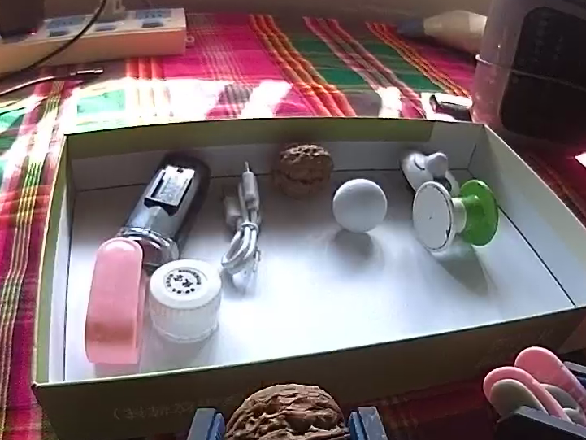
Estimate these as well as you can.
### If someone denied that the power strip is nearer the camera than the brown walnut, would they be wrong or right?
right

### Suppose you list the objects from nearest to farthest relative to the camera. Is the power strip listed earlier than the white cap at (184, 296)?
no

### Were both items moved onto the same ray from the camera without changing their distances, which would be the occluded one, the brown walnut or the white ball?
the white ball

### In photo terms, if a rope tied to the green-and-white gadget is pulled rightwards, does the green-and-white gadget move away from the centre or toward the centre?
away from the centre

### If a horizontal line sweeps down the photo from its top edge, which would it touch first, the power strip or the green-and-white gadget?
the power strip

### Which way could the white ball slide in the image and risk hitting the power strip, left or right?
left

